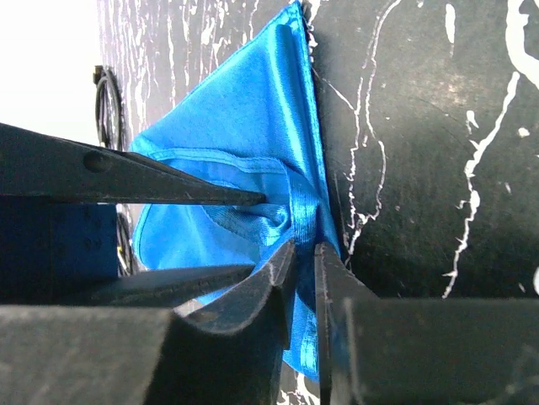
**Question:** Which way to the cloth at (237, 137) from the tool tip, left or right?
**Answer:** The answer is left.

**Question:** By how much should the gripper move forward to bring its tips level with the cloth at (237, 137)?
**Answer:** Around 0.070 metres to go.

